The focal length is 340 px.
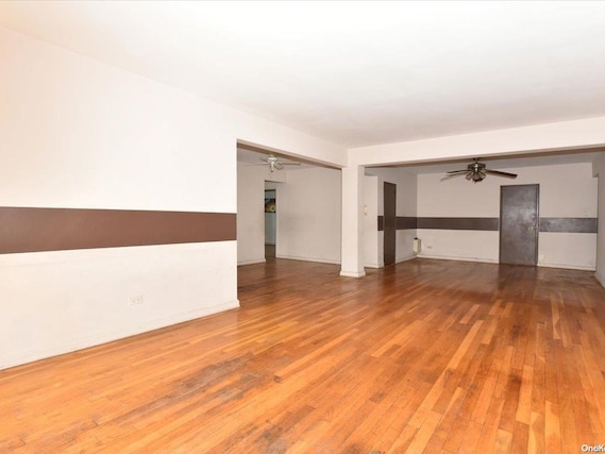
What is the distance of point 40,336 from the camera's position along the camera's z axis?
2.83 meters

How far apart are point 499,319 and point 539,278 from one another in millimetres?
3794

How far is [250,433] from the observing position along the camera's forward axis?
190cm

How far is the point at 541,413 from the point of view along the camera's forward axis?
213cm

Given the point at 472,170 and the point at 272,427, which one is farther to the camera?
the point at 472,170

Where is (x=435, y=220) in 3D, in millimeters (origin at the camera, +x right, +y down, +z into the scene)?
(3911, -189, 10084)

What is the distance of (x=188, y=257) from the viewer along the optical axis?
3967 mm

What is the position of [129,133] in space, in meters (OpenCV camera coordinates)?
(-1.73, -0.93, 3.40)

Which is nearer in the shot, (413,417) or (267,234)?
(413,417)

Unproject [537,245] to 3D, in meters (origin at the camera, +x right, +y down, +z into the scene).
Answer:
(5.91, 0.45, 8.63)

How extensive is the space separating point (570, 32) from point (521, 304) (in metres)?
3.59

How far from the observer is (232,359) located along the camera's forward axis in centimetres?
287

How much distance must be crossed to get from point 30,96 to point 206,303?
265 centimetres

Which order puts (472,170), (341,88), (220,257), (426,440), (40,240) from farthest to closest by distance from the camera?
1. (472,170)
2. (220,257)
3. (341,88)
4. (40,240)
5. (426,440)

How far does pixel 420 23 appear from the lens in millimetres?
2483

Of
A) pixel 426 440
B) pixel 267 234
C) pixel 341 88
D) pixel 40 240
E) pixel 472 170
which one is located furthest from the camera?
pixel 267 234

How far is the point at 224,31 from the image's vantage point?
8.53 feet

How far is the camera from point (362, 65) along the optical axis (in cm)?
313

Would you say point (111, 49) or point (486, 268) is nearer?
point (111, 49)

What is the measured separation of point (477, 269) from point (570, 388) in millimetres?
6079

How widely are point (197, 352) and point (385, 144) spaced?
5.01m

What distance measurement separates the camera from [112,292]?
3.28 meters

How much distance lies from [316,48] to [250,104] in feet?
5.33
